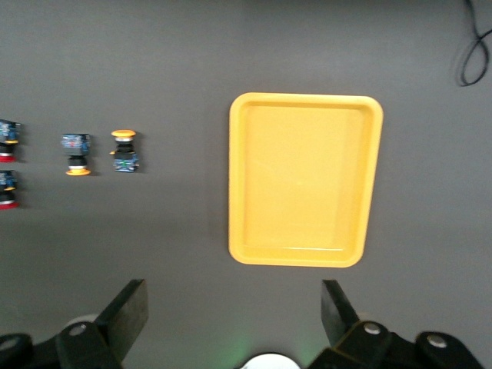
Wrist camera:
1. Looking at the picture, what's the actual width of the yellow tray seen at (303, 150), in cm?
Something like 26.5 cm.
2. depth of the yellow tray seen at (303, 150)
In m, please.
Roughly 0.561 m from the viewpoint.
